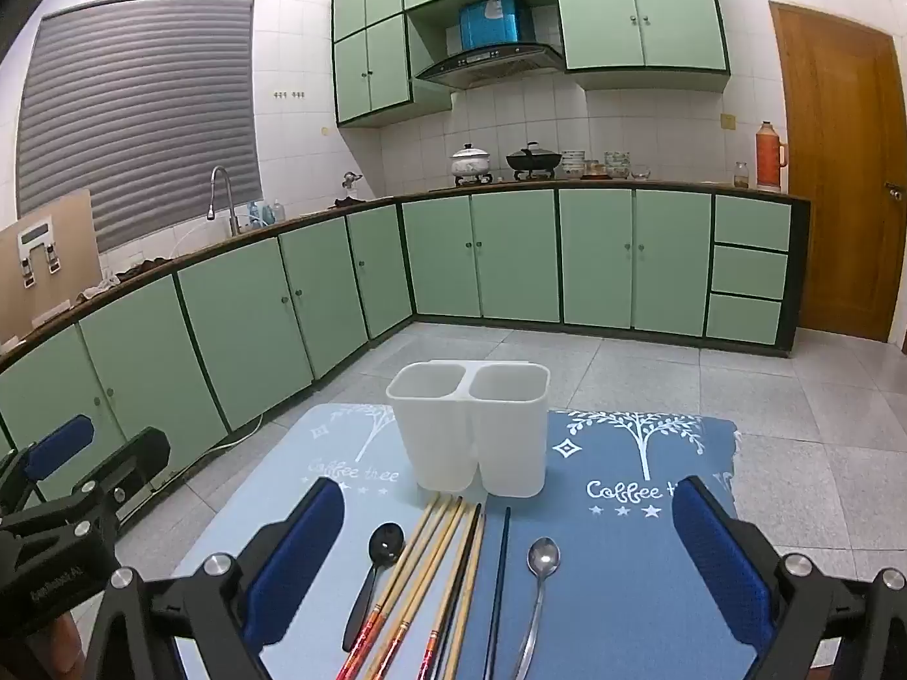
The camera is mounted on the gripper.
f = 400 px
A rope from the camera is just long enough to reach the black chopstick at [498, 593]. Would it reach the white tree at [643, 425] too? no
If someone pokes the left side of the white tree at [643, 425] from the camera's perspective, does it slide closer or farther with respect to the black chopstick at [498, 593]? farther
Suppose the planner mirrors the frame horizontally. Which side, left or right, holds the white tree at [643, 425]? left
